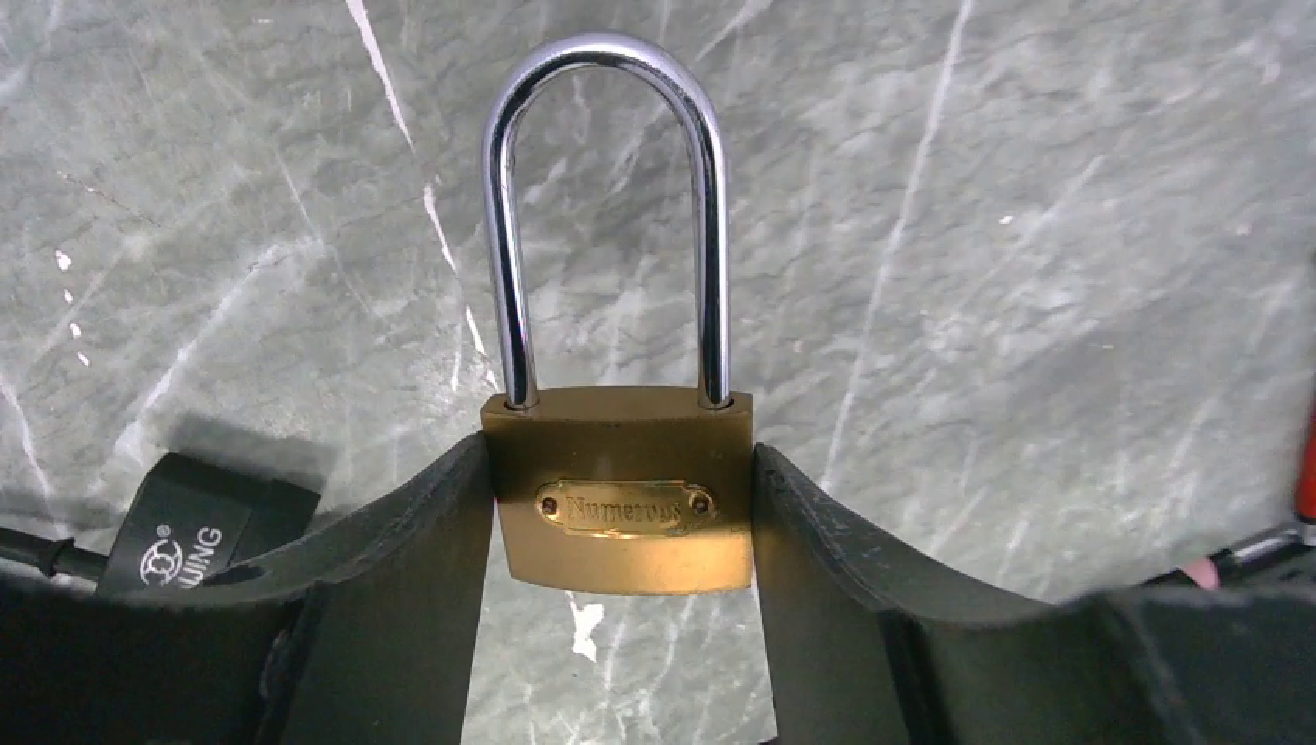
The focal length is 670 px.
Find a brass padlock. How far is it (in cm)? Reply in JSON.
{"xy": [623, 461], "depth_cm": 13.7}
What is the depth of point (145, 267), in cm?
19.3
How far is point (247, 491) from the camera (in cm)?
21.1
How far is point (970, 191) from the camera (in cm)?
25.8
